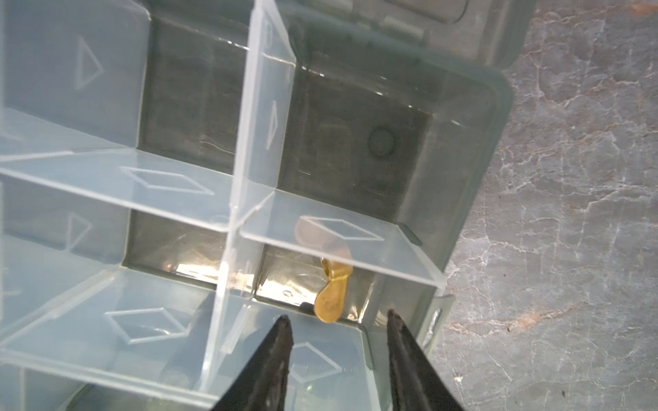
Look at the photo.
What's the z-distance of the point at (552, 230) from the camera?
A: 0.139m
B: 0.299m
A
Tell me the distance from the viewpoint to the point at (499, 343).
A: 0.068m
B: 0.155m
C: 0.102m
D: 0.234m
B
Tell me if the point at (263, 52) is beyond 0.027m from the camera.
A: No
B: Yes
B
